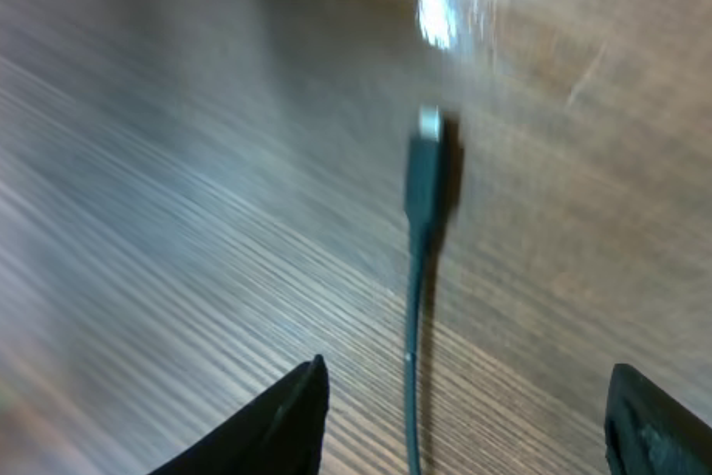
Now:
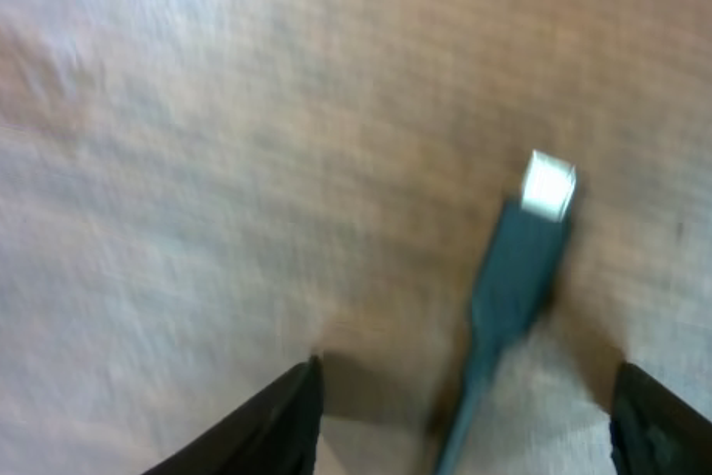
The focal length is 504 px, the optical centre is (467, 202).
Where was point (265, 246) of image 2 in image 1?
[679, 186]
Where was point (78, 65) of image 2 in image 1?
[589, 45]
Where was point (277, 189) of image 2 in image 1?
[702, 146]
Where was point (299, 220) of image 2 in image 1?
[711, 171]
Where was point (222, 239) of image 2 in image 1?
[648, 175]
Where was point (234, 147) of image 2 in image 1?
[679, 112]
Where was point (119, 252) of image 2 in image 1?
[571, 173]
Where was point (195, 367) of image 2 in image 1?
[594, 266]
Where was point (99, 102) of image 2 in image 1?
[594, 70]
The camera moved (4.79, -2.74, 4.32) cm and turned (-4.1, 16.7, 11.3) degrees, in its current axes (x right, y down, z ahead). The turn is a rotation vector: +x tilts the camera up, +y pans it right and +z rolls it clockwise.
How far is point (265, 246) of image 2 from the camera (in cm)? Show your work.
In image 1: (679, 186)
Lens distortion: small
With the camera's turn undone = (679, 186) rotated by (4.1, -16.7, -11.3) degrees = (513, 127)
Parallax in x = 513 − 265 = 248 px
Pixels from centre = 513 − 467 = 46 px
Depth = (focal length × move right − pixels from centre × move ahead) / parallax = (504 × 4.79 − 46 × 4.32) / 248 = (2414.16 − 198.72) / 248 = 2215.44 / 248 = 8.9 cm
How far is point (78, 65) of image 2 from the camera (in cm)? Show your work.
In image 1: (589, 45)
Lens distortion: small
With the camera's turn undone = (589, 45) rotated by (4.1, -16.7, -11.3) degrees = (405, 1)
Parallax in x = 405 − 78 = 327 px
Pixels from centre = 405 − 467 = -62 px
Depth = (focal length × move right − pixels from centre × move ahead) / parallax = (504 × 4.79 − (-62) × 4.32) / 327 = (2414.16 − (-267.84)) / 327 = 2682 / 327 = 8.2 cm
